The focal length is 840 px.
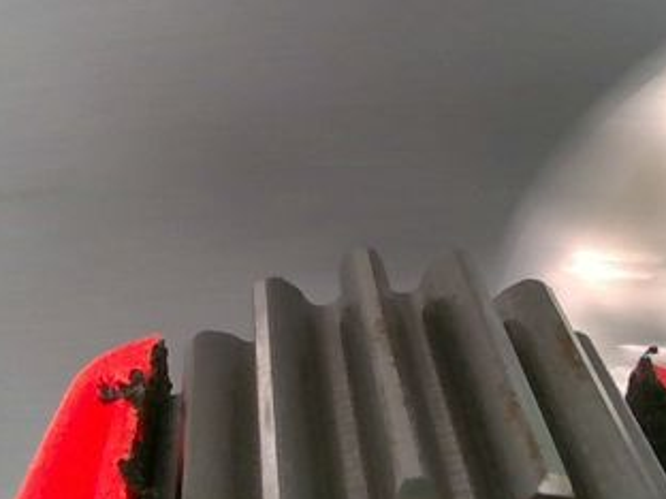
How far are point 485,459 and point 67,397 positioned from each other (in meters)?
0.039

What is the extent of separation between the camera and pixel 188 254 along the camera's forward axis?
0.520 feet

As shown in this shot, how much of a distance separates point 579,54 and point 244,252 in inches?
2.76

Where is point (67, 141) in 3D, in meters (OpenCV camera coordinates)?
(-0.047, -0.019, 0.145)

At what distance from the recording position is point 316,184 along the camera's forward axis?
0.151 meters

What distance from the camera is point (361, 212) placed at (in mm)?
154

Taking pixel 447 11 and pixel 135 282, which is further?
pixel 135 282

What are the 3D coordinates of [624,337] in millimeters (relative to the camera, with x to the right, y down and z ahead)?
(58, 17, 169)

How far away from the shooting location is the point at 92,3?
5.19 inches

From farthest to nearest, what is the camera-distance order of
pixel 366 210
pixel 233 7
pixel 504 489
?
pixel 366 210, pixel 233 7, pixel 504 489

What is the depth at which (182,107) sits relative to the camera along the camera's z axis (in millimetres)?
142

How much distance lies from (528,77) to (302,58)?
3.9cm

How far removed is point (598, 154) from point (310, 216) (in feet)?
0.174

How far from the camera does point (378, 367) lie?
0.073 metres

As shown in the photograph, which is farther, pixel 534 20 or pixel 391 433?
pixel 534 20

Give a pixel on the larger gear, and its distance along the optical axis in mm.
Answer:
(438, 480), 67 mm

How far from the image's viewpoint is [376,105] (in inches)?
5.63

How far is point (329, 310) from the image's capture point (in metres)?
0.085
